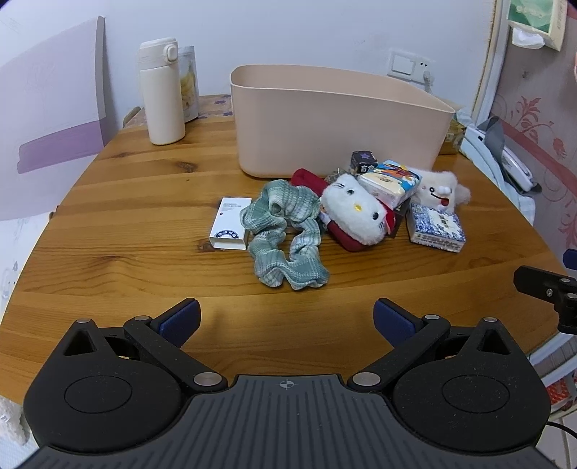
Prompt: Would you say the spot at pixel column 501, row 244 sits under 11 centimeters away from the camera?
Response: No.

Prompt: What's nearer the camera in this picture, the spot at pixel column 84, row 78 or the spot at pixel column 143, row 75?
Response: The spot at pixel column 143, row 75.

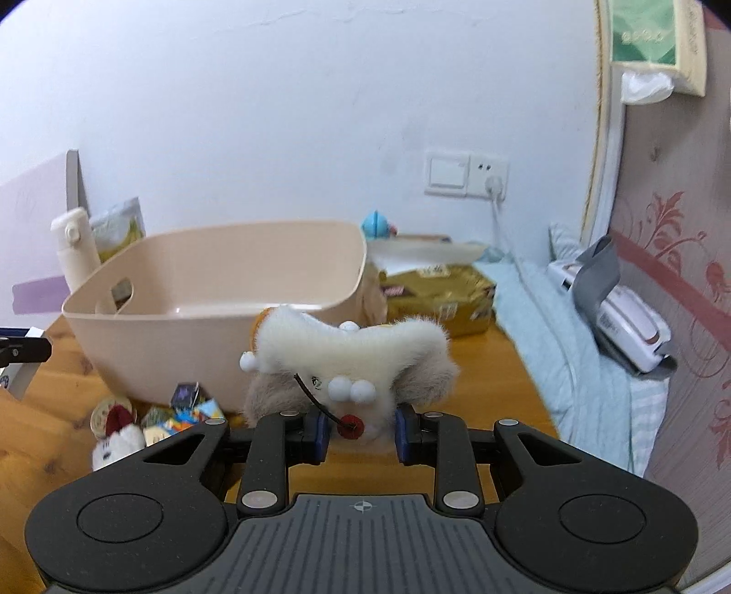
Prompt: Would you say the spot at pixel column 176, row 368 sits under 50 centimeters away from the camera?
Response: Yes.

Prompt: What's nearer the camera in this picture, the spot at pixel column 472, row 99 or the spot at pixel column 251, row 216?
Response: The spot at pixel column 472, row 99.

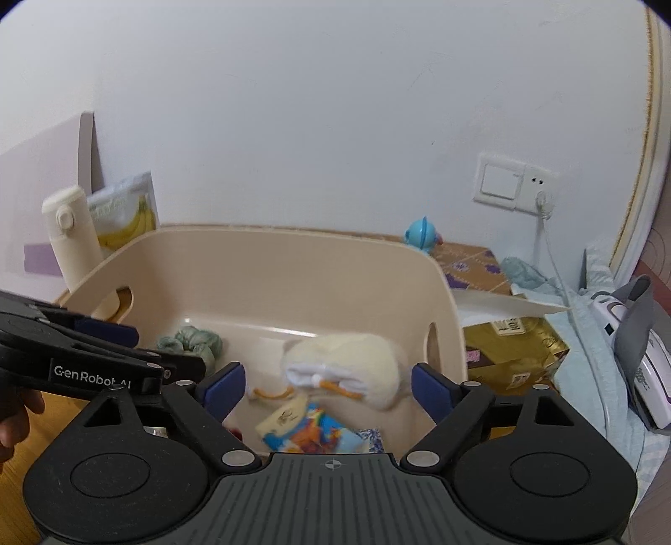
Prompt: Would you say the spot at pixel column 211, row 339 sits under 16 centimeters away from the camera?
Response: No.

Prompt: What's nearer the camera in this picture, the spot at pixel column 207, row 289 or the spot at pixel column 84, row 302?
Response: The spot at pixel column 84, row 302.

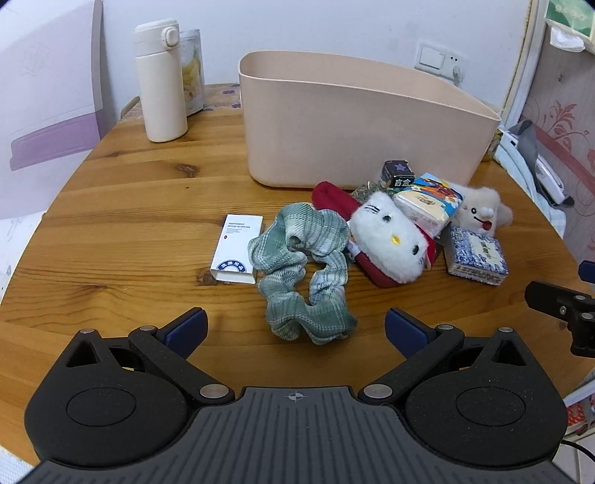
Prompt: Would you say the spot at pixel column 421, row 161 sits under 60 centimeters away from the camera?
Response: Yes.

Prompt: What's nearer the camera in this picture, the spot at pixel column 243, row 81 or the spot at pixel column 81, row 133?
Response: The spot at pixel column 243, row 81.

